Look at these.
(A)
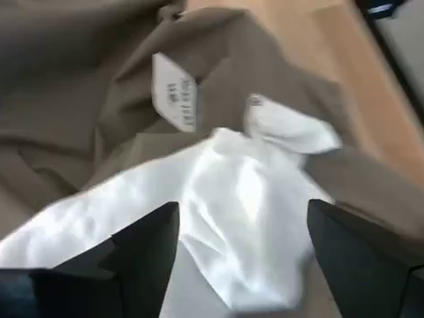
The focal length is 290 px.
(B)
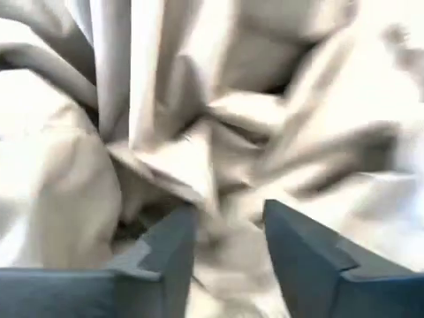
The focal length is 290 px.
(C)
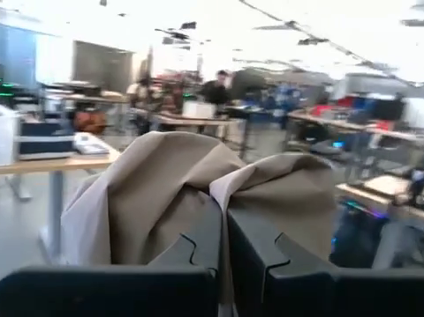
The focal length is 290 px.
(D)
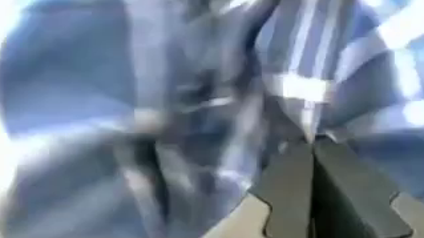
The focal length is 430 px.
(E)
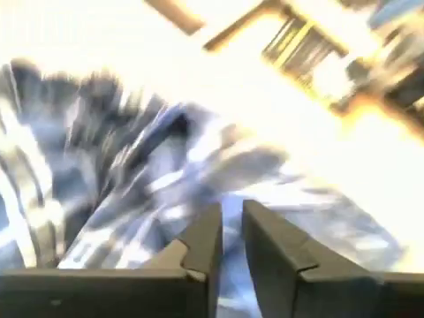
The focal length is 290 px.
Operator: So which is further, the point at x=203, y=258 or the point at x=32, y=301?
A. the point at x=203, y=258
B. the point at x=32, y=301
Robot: A.
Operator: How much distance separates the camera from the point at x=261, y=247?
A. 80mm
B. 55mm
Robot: A.
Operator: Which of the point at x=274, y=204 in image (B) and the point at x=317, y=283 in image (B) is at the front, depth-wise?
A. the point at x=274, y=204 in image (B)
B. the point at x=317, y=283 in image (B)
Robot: B.
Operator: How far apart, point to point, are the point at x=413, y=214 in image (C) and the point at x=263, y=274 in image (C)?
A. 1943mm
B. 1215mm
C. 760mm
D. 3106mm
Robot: A.
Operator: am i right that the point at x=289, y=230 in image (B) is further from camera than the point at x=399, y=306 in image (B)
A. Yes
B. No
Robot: A.
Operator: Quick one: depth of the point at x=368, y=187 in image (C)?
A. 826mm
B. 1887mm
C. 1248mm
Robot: B.
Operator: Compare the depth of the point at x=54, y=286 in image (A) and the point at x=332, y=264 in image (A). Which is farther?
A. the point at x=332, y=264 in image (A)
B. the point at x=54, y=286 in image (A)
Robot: A.
